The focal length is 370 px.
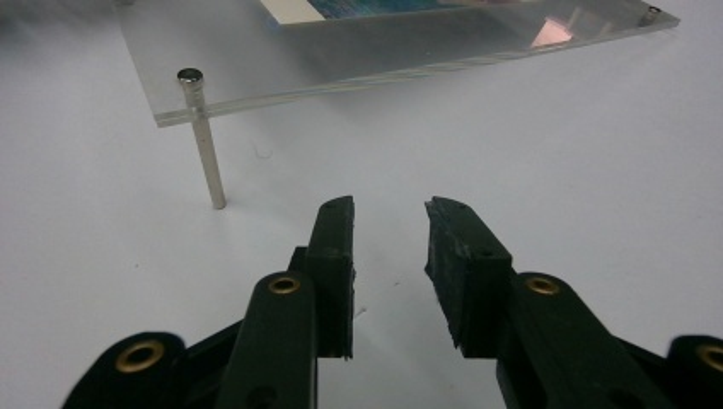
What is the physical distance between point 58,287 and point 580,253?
0.718ft

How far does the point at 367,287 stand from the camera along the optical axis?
15.1 cm

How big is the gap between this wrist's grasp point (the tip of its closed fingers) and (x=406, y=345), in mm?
53

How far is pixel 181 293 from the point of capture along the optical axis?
0.485 ft

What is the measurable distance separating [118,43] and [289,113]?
0.143 meters

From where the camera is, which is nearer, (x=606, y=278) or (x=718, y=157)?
(x=606, y=278)

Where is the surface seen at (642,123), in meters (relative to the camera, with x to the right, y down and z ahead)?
(0.160, -0.046, 0.210)

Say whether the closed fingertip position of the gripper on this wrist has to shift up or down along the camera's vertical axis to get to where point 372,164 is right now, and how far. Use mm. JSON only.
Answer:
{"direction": "up", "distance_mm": 27}

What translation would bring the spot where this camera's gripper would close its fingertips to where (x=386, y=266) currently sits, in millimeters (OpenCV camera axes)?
(2, 20, 44)

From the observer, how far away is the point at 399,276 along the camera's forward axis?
0.505ft

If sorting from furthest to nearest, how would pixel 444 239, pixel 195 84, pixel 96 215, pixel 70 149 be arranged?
1. pixel 70 149
2. pixel 96 215
3. pixel 195 84
4. pixel 444 239

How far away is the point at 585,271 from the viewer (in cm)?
15.7

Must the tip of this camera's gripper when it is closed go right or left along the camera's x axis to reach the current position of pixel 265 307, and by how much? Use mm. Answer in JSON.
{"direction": "left", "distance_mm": 26}

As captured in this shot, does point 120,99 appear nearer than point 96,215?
No

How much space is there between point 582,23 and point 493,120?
128mm

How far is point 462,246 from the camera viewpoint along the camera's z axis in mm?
76

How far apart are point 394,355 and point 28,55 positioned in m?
0.295

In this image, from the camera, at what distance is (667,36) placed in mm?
260

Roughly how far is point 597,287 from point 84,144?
0.844ft

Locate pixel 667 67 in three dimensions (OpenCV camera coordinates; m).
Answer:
(0.200, -0.089, 0.240)

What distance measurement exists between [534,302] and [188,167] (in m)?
0.172

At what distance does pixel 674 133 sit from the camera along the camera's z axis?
0.674ft

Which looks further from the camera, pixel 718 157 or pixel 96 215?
pixel 718 157

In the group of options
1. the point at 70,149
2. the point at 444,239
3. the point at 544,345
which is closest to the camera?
the point at 544,345

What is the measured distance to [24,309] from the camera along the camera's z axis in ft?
0.468

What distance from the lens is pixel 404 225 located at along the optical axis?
0.169 m

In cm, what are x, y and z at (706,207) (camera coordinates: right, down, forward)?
(16.6, 0.1, 17.7)
